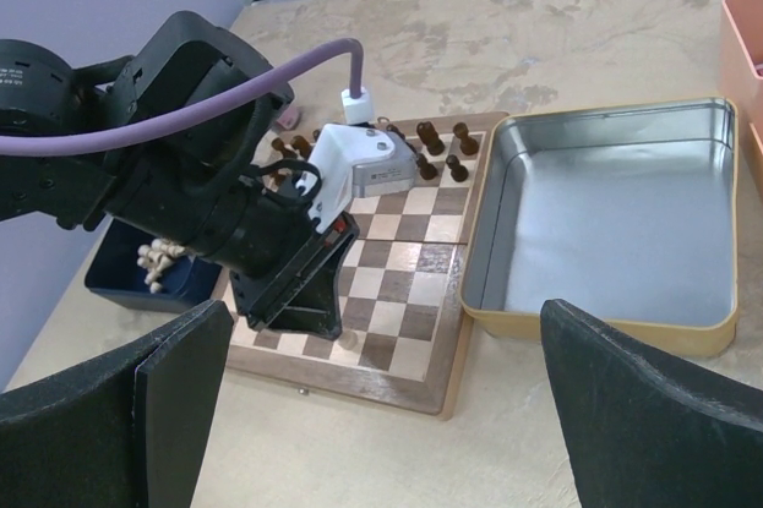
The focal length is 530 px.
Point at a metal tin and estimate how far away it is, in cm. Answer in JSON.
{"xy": [605, 228], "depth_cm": 42.9}
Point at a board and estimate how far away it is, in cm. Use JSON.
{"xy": [399, 370], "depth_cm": 43.0}
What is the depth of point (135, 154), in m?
0.270
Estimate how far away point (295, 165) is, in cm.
34.0
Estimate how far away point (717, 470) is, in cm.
7.0
